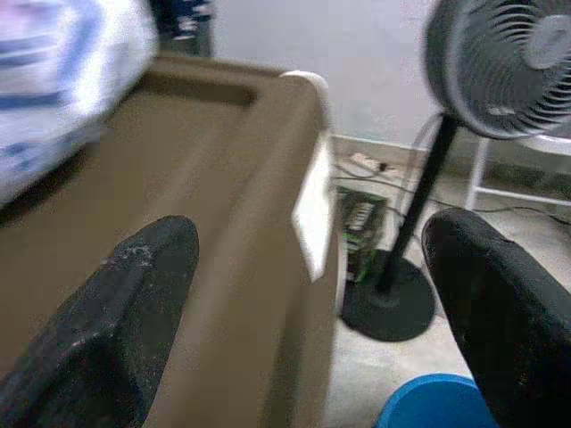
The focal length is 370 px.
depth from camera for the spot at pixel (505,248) 7.3 centimetres
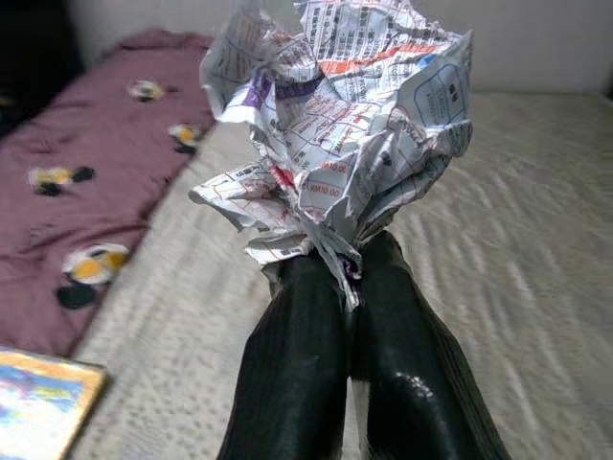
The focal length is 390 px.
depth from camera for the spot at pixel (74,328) 52.9 centimetres
